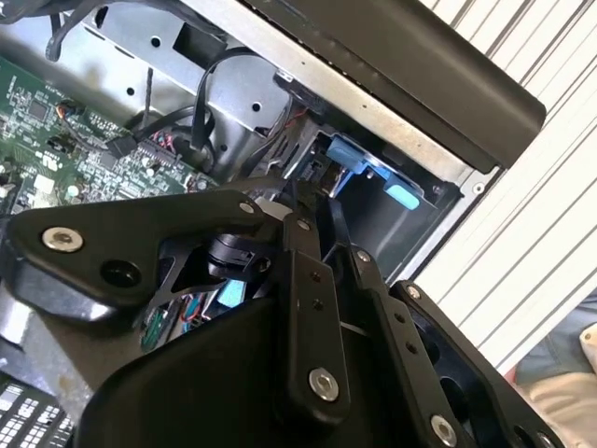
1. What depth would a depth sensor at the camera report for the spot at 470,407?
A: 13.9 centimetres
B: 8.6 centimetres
B
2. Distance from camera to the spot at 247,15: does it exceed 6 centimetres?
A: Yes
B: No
A
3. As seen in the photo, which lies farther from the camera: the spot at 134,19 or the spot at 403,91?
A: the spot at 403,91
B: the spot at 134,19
B
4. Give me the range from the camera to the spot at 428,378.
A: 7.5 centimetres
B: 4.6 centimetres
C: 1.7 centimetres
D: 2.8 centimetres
A
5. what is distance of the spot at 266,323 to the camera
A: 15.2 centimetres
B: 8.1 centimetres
B
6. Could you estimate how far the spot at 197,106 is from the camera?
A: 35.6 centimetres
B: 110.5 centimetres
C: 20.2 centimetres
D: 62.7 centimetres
C
